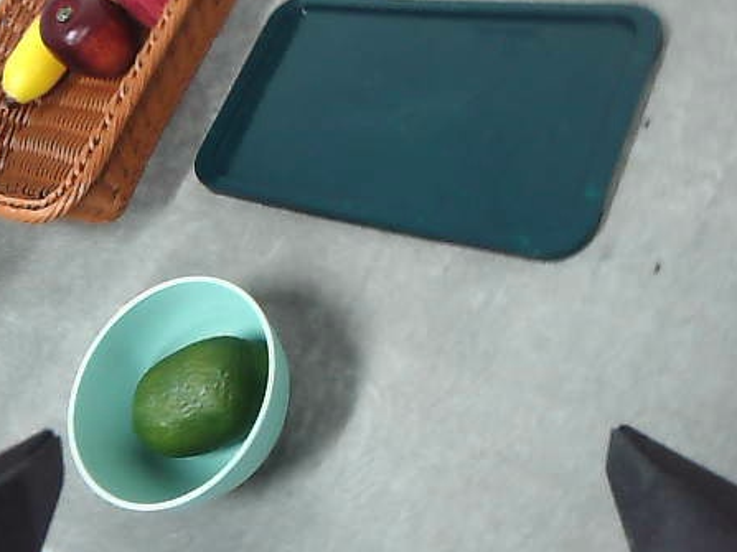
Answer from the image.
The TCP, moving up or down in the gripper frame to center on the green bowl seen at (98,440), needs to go 146 mm down.
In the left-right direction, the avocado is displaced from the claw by 68 mm to the left.
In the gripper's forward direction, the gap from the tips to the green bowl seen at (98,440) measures 221 mm.
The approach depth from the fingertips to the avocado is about 218 mm.
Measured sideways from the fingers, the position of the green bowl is 122 mm to the left.
